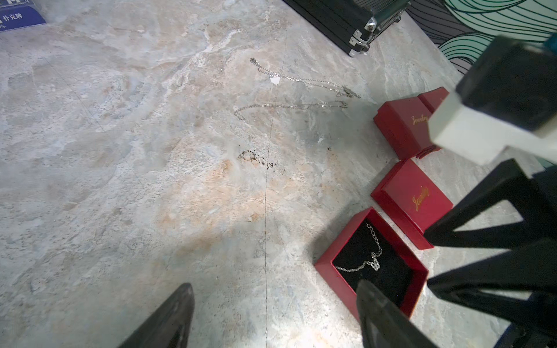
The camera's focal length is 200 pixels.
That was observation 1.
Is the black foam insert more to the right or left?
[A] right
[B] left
[A]
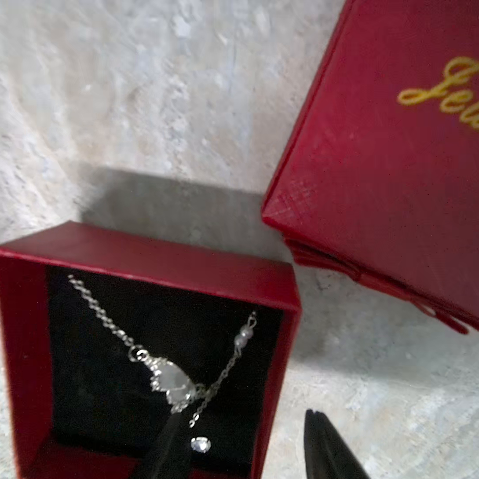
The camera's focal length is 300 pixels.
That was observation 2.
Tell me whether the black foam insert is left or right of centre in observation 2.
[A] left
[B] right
[A]
